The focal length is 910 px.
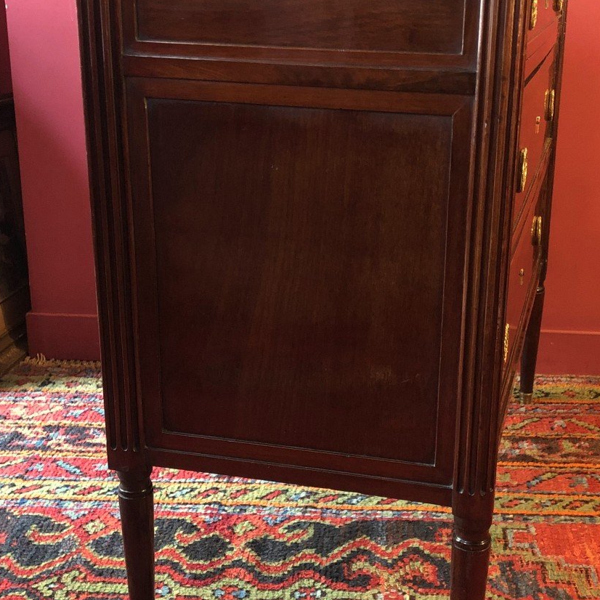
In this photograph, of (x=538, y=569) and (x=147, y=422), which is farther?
(x=538, y=569)

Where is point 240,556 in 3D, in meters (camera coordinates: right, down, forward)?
(-0.12, 0.53, 1.90)

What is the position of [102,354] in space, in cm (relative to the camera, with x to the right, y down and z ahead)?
(-31, 8, 144)

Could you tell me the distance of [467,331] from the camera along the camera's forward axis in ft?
4.16

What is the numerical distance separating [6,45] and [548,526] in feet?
7.34

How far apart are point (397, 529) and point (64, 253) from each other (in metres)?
1.40

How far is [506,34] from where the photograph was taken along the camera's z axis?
3.71 ft

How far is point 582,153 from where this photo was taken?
8.39ft

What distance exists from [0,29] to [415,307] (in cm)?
222

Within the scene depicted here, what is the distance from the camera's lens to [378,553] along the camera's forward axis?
1.89m

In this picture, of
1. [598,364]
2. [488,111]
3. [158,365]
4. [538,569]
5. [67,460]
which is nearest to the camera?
[488,111]

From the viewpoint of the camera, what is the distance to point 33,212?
9.13 ft

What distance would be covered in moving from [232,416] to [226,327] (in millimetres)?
150

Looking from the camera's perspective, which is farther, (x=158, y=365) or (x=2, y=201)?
(x=2, y=201)

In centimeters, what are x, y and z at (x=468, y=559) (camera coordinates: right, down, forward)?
(26, 39, 137)

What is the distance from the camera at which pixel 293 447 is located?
1423 mm

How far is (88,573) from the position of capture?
184 cm

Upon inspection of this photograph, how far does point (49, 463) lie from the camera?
227cm

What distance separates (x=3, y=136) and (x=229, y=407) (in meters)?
1.88

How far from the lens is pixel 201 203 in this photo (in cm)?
133

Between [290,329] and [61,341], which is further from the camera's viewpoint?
[61,341]

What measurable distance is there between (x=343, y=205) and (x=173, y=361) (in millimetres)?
376

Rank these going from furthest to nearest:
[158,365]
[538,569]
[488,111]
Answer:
[538,569] → [158,365] → [488,111]
